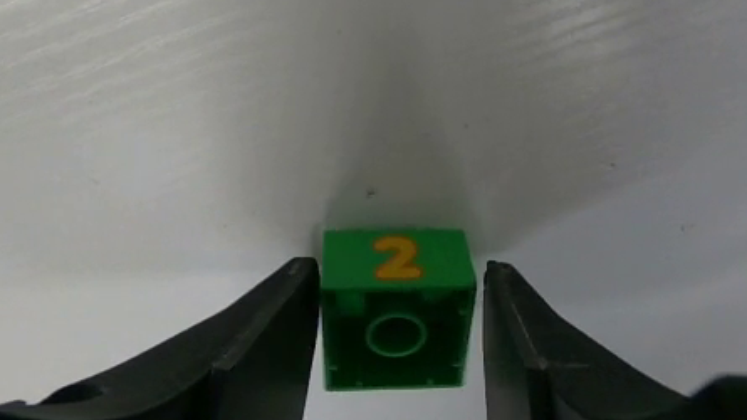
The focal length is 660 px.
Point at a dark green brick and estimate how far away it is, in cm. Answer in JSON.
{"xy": [400, 284], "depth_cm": 13.2}
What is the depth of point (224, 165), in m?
0.139
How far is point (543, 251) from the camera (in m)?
0.160
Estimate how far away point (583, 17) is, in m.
0.127
